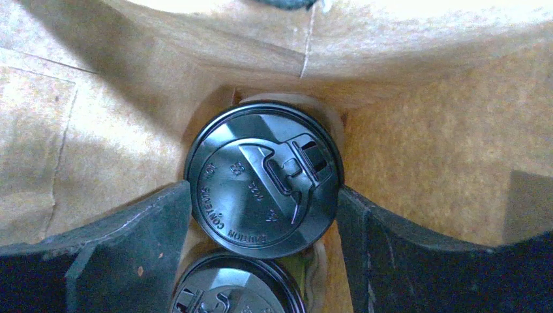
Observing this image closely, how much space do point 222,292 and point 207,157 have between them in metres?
0.079

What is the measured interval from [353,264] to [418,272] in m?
0.053

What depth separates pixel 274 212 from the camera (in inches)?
5.44

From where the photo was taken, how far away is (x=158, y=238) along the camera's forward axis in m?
0.105

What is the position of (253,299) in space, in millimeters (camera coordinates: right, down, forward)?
(-11, 80, 154)

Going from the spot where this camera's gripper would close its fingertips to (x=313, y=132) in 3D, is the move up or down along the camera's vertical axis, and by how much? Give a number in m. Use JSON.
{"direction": "up", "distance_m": 0.028}

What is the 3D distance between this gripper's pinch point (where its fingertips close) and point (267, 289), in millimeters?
56

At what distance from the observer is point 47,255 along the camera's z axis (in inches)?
2.17

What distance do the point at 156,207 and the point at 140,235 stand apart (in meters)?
0.016

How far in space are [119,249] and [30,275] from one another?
0.028 metres

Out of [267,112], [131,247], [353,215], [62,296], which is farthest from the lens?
[267,112]

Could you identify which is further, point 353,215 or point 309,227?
point 309,227

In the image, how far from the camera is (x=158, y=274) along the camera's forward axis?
0.106m

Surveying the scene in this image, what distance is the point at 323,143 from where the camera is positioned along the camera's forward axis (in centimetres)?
13.3

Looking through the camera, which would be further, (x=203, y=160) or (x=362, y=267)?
(x=203, y=160)

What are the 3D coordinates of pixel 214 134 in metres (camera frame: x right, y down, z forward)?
(-0.028, -0.010, 0.135)

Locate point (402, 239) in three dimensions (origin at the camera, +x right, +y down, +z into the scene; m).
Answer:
(0.034, 0.022, 0.073)

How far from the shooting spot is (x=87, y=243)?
6.9cm

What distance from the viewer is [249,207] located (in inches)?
5.45

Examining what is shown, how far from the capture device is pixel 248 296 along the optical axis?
154 millimetres

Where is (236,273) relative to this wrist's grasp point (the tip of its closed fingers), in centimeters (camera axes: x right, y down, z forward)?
(-1.5, 4.8, 0.7)

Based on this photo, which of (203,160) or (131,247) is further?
(203,160)

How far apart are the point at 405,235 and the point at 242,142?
83mm

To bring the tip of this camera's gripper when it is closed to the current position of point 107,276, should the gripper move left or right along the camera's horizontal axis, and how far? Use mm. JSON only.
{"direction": "left", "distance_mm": 39}

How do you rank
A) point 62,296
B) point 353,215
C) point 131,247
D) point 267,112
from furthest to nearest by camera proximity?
1. point 267,112
2. point 353,215
3. point 131,247
4. point 62,296

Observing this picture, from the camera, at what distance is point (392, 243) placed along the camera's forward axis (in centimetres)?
7.4
